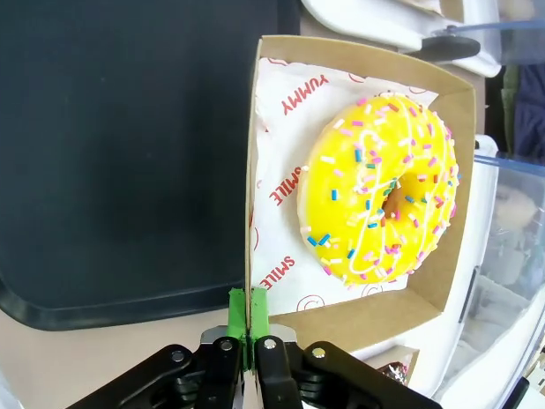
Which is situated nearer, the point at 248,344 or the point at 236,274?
the point at 248,344

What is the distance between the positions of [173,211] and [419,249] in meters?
0.17

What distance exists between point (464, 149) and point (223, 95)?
0.544ft

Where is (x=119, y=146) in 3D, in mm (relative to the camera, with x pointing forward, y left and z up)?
(203, 107, 41)

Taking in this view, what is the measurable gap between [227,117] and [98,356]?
23.4 centimetres

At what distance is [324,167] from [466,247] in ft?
1.23

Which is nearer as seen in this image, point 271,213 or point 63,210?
point 271,213

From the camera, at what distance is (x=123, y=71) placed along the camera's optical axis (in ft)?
0.63

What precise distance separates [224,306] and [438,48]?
0.30 metres

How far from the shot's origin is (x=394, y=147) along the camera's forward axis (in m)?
0.12

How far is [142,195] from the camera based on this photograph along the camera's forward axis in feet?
0.71

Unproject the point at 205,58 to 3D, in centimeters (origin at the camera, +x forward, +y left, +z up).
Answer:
(21.0, 4.8, 10.5)

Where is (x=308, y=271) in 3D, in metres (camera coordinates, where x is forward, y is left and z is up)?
(0.163, -0.019, -0.035)

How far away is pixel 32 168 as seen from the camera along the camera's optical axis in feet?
0.59

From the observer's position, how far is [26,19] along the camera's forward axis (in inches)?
5.86

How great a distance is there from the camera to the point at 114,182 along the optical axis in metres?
0.21

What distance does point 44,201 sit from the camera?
0.19 m

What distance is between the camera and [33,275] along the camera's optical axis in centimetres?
19.5

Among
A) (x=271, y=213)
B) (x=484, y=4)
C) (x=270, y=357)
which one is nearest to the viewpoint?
(x=270, y=357)

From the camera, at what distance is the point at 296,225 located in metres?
0.15

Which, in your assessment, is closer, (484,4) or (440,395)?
(484,4)

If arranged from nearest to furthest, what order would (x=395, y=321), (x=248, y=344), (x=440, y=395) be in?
(x=248, y=344) < (x=395, y=321) < (x=440, y=395)

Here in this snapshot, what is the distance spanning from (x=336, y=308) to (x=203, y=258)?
118 mm
